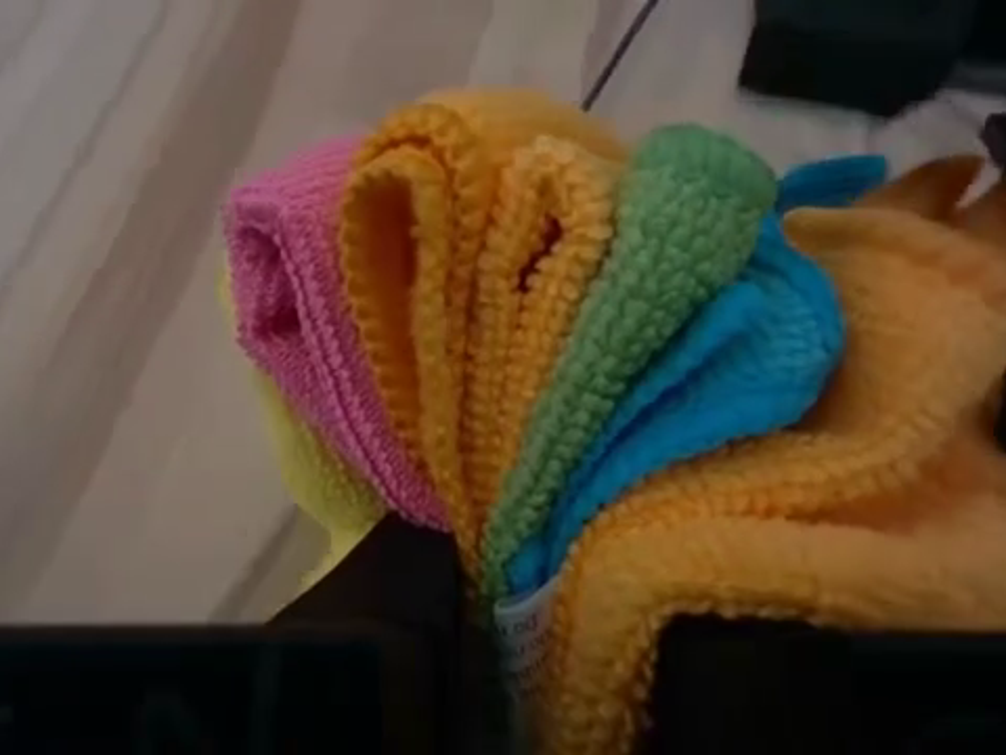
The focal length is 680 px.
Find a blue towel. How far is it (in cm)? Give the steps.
Location: (730, 384)
Edge pixels: (663, 350), (771, 429)
Apparent span = sqrt((771 - 663)^2 + (429 - 350)^2) = 134 px
True span: about 1.4 cm
Distance from the camera = focal length * true span / apparent span = 680 * 1.4 / 134 = 7.1 cm
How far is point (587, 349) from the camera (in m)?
0.074
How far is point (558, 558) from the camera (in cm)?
7.4
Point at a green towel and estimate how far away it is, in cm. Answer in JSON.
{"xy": [646, 275], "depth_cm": 7.2}
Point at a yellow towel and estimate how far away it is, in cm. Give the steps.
Location: (428, 198)
Edge pixels: (344, 270), (553, 352)
Apparent span = sqrt((553 - 344)^2 + (352 - 270)^2) = 225 px
True span: about 2.6 cm
Distance from the camera = focal length * true span / apparent span = 680 * 2.6 / 225 = 7.9 cm
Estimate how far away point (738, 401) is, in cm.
7.4
